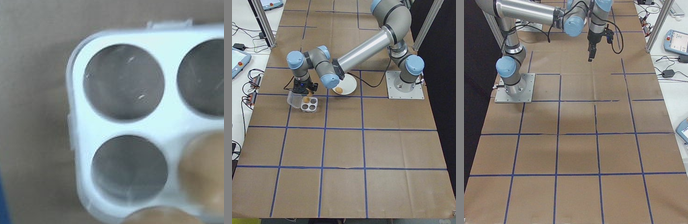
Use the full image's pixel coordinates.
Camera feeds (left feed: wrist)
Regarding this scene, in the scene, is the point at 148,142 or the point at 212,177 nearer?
the point at 212,177

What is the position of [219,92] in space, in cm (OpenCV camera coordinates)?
(5.7, -1.0, 23.8)

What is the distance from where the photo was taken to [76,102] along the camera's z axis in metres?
0.22

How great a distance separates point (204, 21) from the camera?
0.25 metres

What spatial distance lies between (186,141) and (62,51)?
8.7 cm

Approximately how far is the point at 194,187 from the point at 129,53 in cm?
8.1

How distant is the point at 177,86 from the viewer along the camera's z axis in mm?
235

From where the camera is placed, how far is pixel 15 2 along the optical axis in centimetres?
25.1

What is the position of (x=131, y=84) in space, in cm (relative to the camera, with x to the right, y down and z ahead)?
(1.1, -1.5, 24.8)

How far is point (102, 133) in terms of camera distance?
23.0 cm

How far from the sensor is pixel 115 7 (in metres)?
0.25

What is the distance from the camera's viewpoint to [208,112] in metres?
0.23

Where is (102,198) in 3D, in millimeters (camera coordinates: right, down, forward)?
(-5, 47, 241)

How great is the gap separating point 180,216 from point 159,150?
0.11 metres

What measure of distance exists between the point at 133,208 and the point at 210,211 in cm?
4.9

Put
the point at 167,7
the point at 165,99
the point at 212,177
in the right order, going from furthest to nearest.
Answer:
the point at 167,7
the point at 165,99
the point at 212,177

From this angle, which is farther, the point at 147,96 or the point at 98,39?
the point at 147,96

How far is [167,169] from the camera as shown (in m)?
0.25

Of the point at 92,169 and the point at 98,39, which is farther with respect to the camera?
the point at 92,169

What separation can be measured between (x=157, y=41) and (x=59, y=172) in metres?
0.10

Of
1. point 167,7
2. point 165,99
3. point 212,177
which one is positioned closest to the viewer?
point 212,177

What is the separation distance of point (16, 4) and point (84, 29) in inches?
1.54

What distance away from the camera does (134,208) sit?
0.24 m
